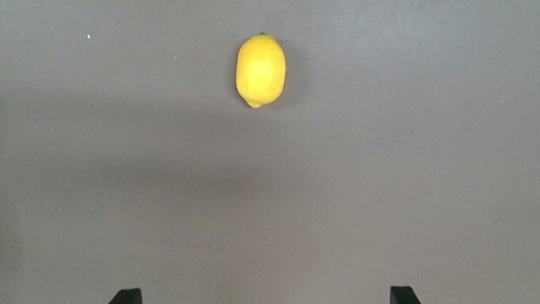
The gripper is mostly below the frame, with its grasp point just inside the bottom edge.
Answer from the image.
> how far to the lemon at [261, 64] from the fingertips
36.7 centimeters
